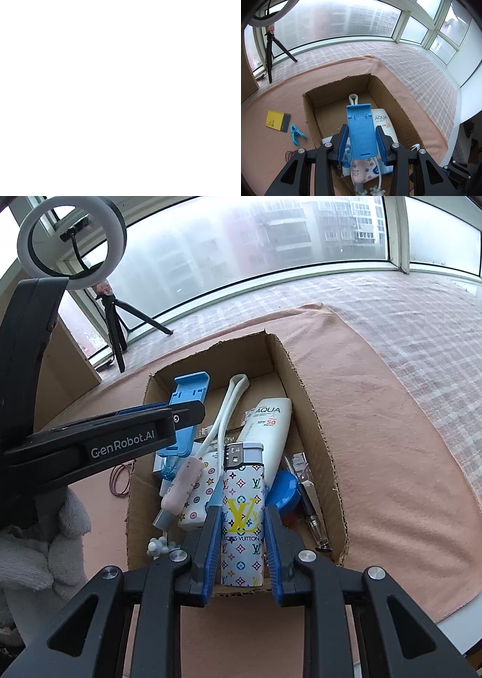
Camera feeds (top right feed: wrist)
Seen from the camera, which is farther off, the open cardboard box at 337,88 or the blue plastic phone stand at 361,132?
the open cardboard box
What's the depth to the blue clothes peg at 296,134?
around 156 mm
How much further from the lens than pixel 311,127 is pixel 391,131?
around 28 mm
